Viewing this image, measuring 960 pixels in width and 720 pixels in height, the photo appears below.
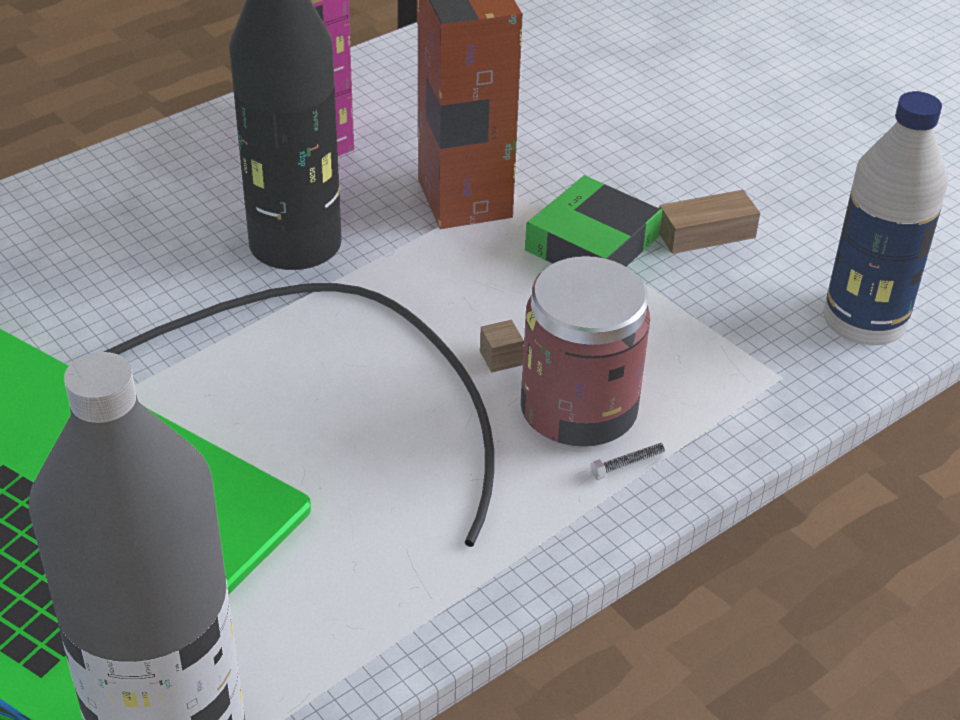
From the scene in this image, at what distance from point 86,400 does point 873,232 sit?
2.116ft

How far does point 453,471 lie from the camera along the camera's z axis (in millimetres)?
1088

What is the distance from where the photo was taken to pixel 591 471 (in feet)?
3.57

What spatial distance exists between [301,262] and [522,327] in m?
0.19

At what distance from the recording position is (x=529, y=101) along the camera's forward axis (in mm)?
1432

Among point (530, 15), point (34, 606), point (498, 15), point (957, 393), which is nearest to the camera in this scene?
point (34, 606)

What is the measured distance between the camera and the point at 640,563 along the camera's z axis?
40.74 inches

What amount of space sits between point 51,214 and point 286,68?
29.1 centimetres

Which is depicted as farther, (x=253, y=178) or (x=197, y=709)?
(x=253, y=178)

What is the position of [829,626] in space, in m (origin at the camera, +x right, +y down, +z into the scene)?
(0.459, 0.350, 2.038)

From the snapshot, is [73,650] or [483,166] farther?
[483,166]

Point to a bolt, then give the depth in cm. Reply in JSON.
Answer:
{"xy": [625, 460], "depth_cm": 108.7}

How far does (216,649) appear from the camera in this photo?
0.81 m

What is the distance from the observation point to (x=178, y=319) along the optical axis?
3.897 ft

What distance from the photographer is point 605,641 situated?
201.2 cm

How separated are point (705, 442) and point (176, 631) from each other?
1.544 ft

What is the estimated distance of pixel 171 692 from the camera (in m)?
0.80

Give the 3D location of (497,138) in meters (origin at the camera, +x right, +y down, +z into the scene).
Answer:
(0.014, -0.177, 1.241)
